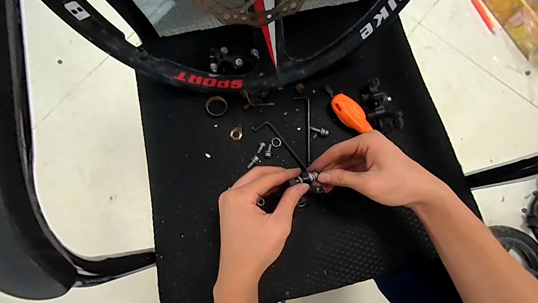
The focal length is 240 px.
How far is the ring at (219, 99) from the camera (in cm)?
36.6
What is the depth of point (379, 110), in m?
0.33
